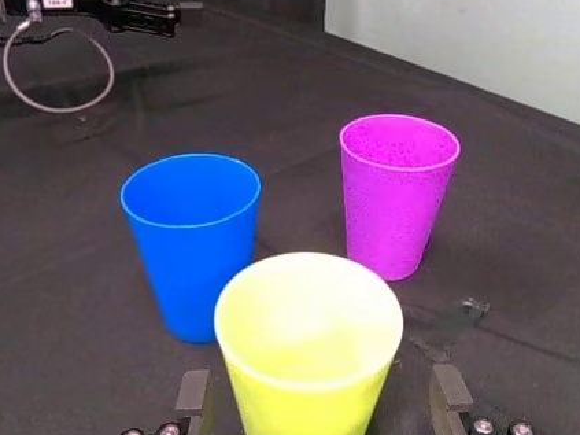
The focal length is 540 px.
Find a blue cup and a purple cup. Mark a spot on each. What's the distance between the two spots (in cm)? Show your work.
Blue cup: at (188, 203), depth ~ 28.5 cm
Purple cup: at (383, 176), depth ~ 26.8 cm
Gap in the image plane ~ 10.0 cm
Depth gap = 28.5 - 26.8 = 1.7 cm
Total distance = sqrt(gap in the image plane**2 + depth gap**2) = sqrt(10.0**2 + 1.7**2) = 10.1 cm
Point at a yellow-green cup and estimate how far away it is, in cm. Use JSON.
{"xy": [306, 323], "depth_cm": 21.2}
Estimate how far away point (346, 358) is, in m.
0.210
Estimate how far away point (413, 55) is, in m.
0.954
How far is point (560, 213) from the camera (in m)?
0.377
